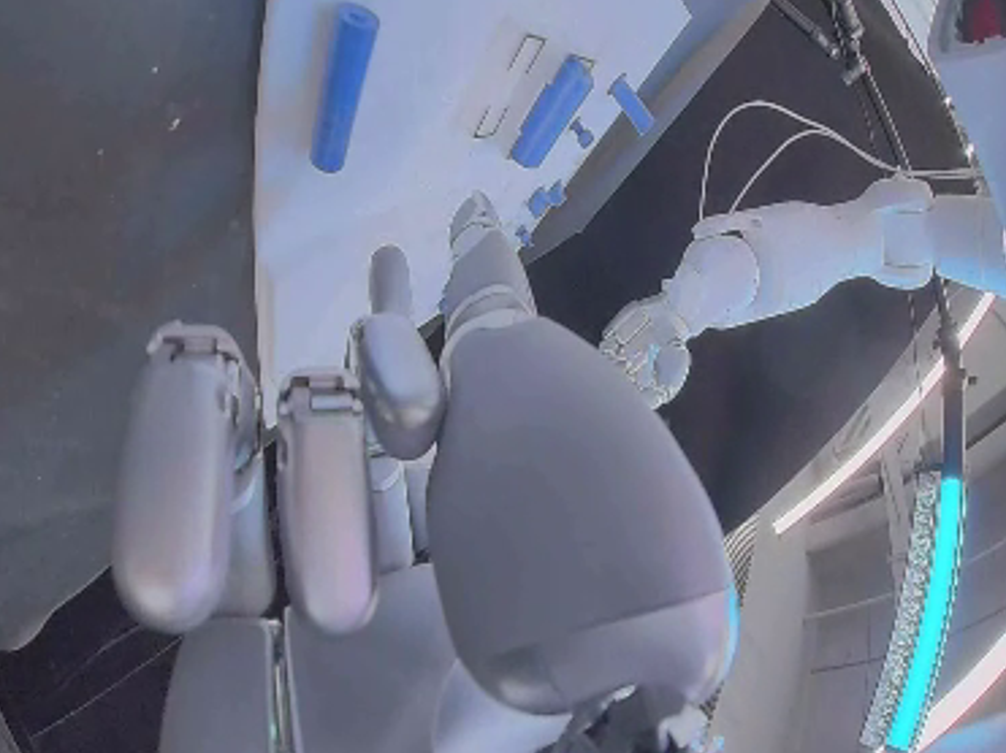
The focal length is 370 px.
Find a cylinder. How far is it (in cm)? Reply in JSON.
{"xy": [343, 88], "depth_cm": 10.4}
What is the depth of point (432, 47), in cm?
13.3
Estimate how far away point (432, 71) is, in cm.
14.4
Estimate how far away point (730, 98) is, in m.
0.547
